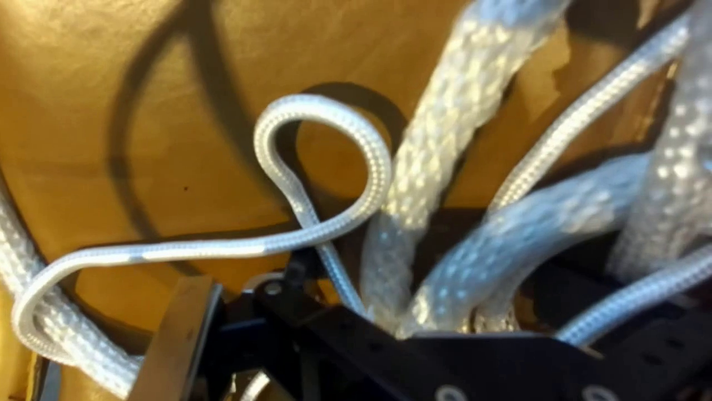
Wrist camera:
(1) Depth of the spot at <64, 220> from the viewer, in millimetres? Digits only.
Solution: 159
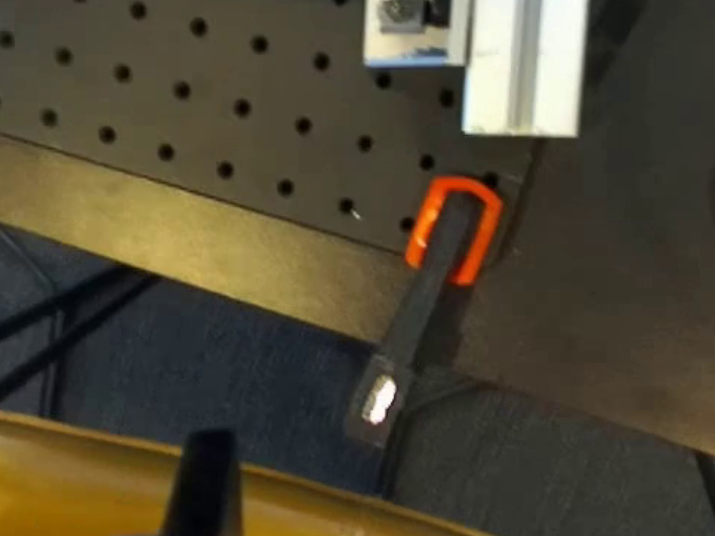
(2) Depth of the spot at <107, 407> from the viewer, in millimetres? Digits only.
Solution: 1223
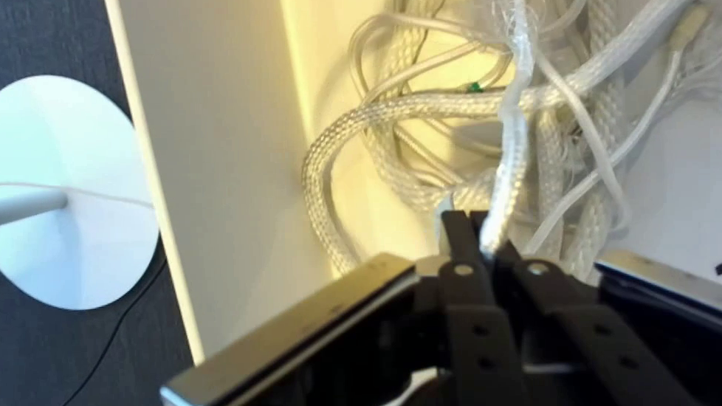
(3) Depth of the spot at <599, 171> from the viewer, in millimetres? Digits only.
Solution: 309
